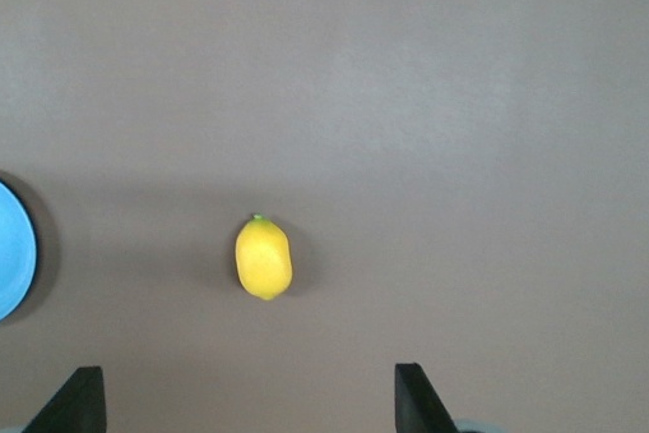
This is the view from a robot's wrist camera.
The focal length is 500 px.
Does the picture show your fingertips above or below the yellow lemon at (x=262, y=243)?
below
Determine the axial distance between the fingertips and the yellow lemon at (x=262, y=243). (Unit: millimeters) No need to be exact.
about 349 mm
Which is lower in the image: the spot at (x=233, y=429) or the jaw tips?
the spot at (x=233, y=429)
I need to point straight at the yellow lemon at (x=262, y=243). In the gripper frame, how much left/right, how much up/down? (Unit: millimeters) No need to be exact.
8 mm left / 35 mm down
